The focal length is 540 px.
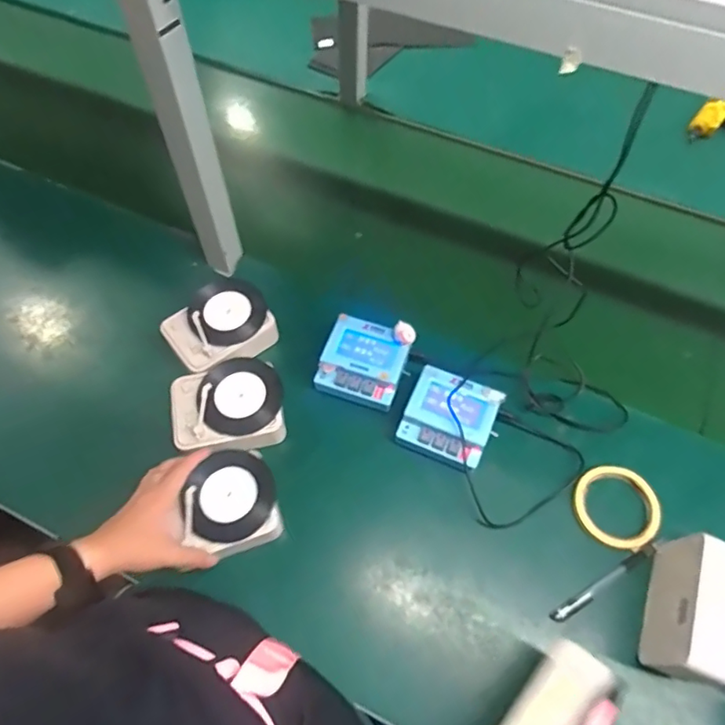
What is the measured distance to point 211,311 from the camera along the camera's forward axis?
69.9cm

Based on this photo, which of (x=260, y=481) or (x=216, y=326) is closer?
(x=260, y=481)

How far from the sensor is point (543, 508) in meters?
0.625

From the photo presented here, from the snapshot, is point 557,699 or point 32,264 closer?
point 557,699

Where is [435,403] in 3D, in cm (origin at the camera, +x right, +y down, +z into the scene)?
(8.8, 5.0, 64.5)

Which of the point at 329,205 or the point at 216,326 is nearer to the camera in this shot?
the point at 216,326

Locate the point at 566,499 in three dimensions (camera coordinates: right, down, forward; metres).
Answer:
(0.239, 0.161, 0.629)

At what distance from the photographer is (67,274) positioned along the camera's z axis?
1185 mm

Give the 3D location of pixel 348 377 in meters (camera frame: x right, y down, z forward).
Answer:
(-0.017, 0.018, 0.673)

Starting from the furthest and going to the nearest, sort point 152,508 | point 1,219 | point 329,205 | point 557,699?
point 1,219 → point 329,205 → point 152,508 → point 557,699

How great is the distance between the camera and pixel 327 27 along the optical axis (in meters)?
1.062

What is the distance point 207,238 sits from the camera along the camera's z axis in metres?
0.750

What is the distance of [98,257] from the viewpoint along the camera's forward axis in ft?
3.779

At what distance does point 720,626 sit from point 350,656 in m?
0.364

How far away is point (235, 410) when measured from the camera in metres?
0.648

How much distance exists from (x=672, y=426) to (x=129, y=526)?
64.2cm

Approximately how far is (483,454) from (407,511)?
11.4cm

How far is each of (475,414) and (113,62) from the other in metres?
1.134

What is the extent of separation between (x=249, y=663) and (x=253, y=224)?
0.746 m

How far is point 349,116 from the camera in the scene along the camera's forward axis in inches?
39.80

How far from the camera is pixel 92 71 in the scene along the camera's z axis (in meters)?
1.207

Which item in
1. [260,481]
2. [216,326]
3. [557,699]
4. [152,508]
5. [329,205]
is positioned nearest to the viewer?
[557,699]

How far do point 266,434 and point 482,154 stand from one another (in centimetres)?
61.4
